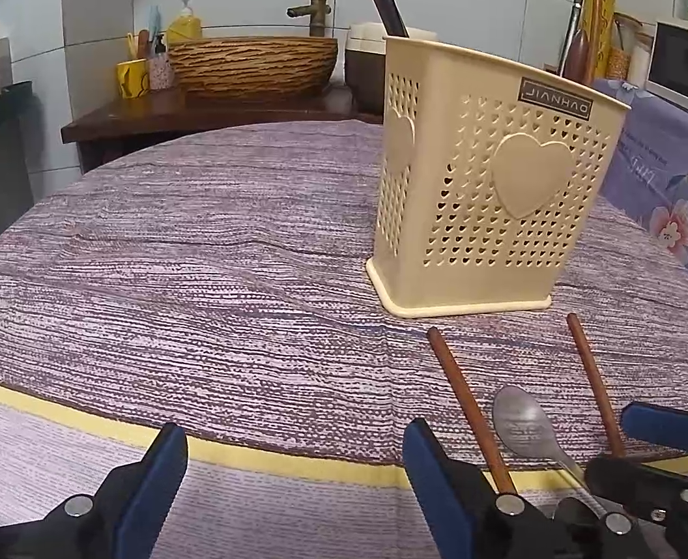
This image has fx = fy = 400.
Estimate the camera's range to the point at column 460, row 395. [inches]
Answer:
7.4 in
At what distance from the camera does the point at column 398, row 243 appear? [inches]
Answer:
8.7 in
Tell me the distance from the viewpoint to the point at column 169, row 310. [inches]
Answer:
8.4 in
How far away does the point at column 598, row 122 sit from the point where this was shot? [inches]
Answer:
7.1 in
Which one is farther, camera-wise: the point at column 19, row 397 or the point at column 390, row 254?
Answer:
The point at column 390, row 254
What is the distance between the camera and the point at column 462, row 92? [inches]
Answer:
6.3 in
